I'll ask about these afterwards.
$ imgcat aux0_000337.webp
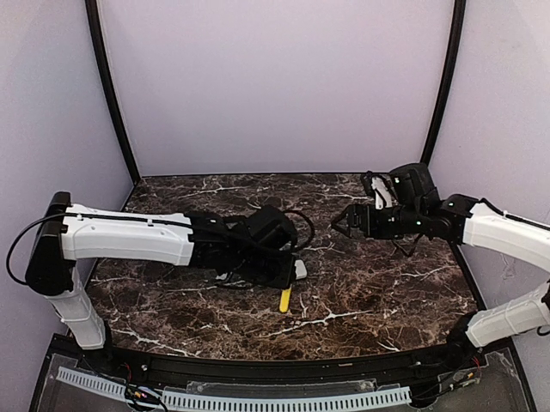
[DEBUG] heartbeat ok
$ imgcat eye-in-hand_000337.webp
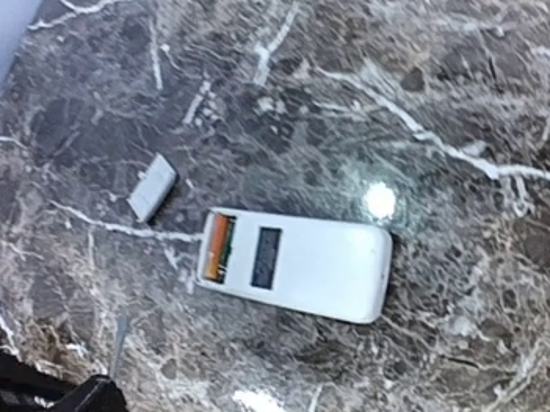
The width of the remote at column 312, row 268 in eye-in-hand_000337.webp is 2.1 inches.
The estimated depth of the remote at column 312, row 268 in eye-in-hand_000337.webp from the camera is 11.6 inches.
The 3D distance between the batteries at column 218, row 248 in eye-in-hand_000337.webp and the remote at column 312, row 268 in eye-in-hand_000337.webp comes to 3.1 inches.
